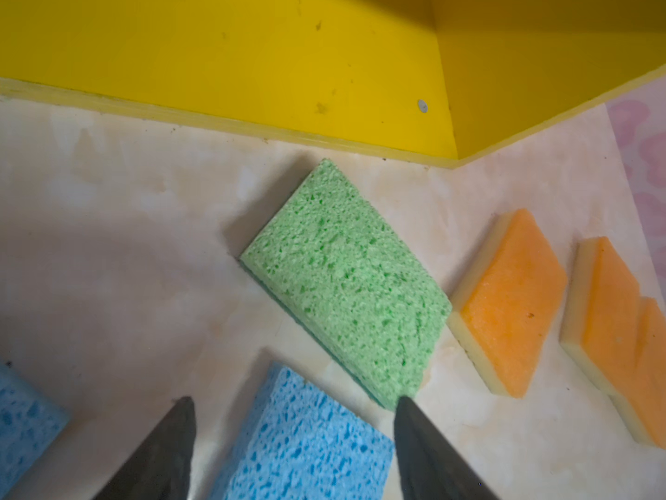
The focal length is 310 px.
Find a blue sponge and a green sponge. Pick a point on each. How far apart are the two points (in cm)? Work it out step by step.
Blue sponge: at (309, 462), depth ≈ 13.7 cm
Green sponge: at (327, 256), depth ≈ 15.4 cm
Offset across the image ≈ 8.4 cm
Depth offset = 15.4 - 13.7 = 1.7 cm
Distance = sqrt(offset across the image^2 + depth offset^2) = sqrt(8.4^2 + 1.7^2) = 8.6 cm
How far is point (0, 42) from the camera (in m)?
0.118
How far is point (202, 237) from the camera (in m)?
0.150
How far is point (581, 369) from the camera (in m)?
0.269
